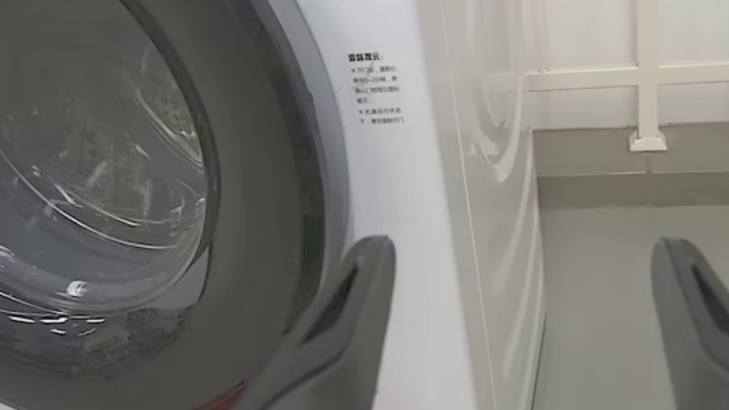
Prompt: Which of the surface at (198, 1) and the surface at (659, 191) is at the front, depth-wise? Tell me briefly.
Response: The nearer one is the surface at (198, 1).

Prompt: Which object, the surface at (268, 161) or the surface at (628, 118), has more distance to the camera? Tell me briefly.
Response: The surface at (628, 118) is the more distant one.

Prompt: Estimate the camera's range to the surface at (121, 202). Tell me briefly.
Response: Depth: 22.8 in.

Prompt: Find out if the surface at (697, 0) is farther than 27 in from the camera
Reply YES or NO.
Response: YES

